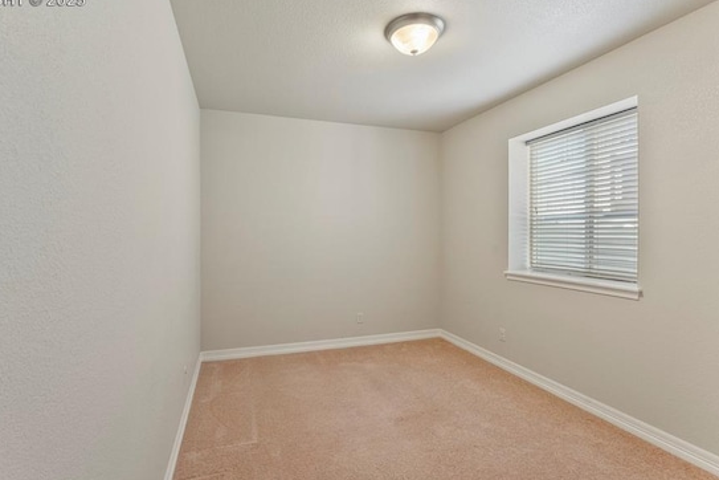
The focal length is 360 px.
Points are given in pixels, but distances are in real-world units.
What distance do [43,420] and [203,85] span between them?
3.02 metres

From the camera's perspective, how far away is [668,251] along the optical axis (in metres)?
2.28

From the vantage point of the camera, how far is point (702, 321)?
2.12 meters

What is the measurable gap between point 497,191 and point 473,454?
2455 mm

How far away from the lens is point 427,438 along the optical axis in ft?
7.55

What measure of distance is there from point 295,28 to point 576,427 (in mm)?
3190

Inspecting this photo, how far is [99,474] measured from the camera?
0.92 meters

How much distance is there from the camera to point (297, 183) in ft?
13.0

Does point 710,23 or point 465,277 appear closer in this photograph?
point 710,23

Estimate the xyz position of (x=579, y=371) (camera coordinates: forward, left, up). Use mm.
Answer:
(2802, -1680, -1014)

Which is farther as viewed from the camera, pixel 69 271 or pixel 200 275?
pixel 200 275

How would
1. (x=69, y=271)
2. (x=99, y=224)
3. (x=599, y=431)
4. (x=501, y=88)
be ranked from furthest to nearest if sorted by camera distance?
(x=501, y=88) > (x=599, y=431) > (x=99, y=224) > (x=69, y=271)

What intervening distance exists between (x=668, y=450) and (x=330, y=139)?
3773 mm

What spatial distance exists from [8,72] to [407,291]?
418 centimetres

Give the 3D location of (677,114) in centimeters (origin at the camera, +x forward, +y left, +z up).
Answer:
(224, -191, 75)

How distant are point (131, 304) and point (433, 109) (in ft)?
11.0

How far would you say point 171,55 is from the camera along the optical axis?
1976 millimetres

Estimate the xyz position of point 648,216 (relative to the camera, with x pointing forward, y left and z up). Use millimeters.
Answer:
(2392, -1866, 148)

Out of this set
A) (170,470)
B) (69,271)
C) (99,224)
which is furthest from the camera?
(170,470)

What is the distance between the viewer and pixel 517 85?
3.15 m

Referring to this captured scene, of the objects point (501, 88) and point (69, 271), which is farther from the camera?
point (501, 88)

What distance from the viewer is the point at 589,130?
9.60 ft

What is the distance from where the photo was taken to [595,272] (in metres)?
2.88
